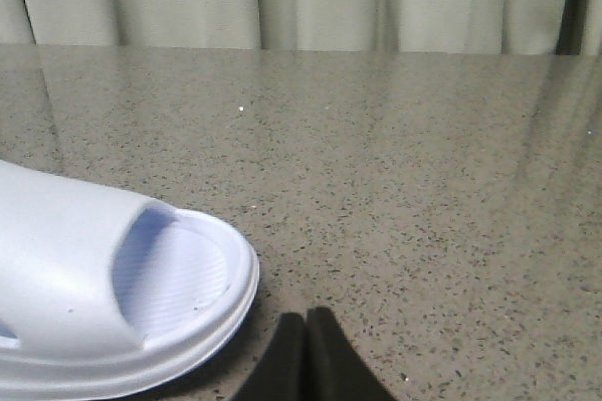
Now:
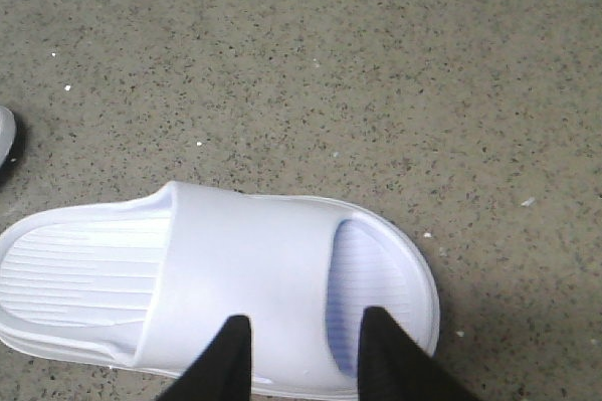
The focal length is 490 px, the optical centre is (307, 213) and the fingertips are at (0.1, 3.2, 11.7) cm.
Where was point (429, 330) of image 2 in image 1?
[242, 294]
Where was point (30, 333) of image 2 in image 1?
out of view
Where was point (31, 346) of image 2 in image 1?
out of view
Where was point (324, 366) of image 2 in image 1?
[99, 304]
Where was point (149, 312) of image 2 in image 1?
out of view
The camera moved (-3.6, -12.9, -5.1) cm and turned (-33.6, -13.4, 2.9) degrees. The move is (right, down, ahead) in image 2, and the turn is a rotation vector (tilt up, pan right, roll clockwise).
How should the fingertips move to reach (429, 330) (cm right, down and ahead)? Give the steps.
In image 1: (242, 294)
Lens distortion: small
With the camera's turn undone = (242, 294) rotated by (33.6, 13.4, -2.9) degrees = (357, -8)
Shift in y = -8 − 330 = -338 px
Pixels from centre = -8 − 213 = -221 px
Depth = (focal length × move down − pixels from centre × move ahead) / shift = (490 × (-12.9) − (-221) × (-5.1)) / (-338) = (-6321 − 1127.1) / (-338) = -7448.1 / (-338) = 22.0 cm
Right of the camera = (x − centre x) × depth / focal length = (429 − 307) × 22.0 / 490 = 5.5 cm
Down from the camera = (y − centre y) × depth / focal length = (330 − 213) × 22.0 / 490 = 5.3 cm
Offset = (right, down, depth) − fingertips = (5.5, 5.3, 22.0) − (0.1, 3.2, 11.7) = (5.4, 2.1, 10.3) cm
Would the fingertips close on that exact spot? no
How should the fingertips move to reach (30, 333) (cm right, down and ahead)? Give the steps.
In image 1: out of view, so can't triangulate
Depth ≈ 25.5 cm
Right of the camera ≈ -14.2 cm
Down from the camera ≈ 6.1 cm
Offset = (right, down, depth) − fingertips = (-14.2, 6.1, 25.5) − (0.1, 3.2, 11.7) = (-14.3, 2.9, 13.8) cm
Would the fingertips close on that exact spot? no
